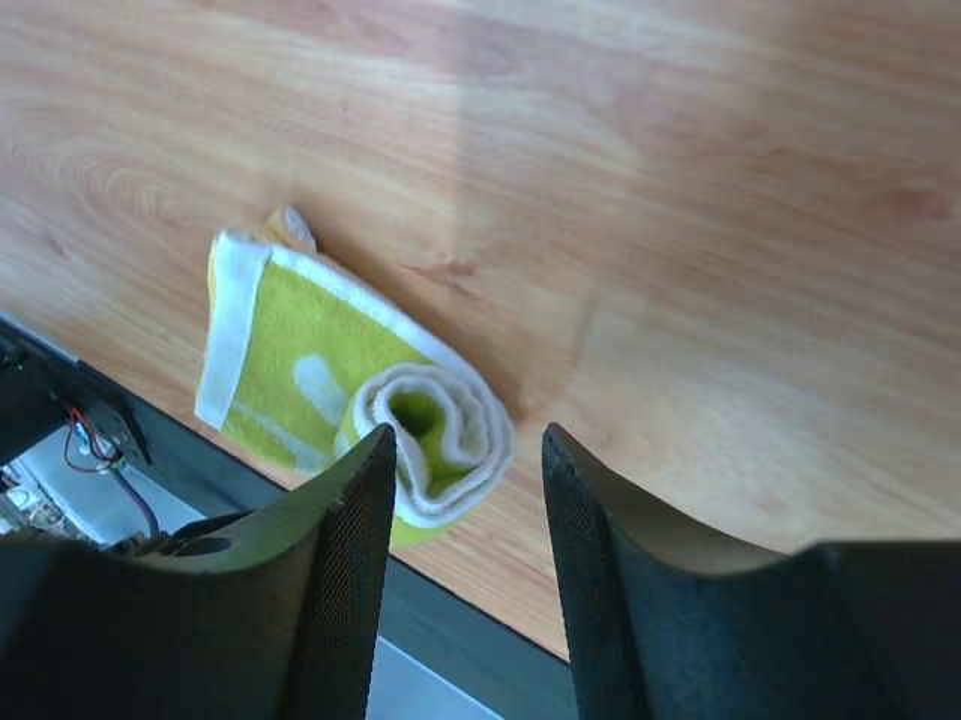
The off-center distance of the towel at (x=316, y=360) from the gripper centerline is 6 centimetres left.
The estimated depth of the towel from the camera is 21 centimetres.
